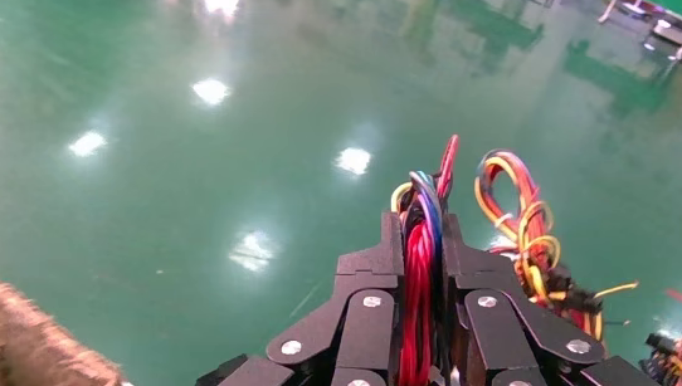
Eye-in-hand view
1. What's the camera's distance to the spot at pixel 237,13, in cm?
roughly 291.1 cm
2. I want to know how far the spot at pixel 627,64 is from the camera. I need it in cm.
roughly 439.0 cm
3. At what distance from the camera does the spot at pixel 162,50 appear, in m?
roughly 2.400 m
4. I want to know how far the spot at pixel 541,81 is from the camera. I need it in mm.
roughly 3534 mm
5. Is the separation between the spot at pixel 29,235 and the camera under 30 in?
no
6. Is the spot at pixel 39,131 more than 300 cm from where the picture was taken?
no
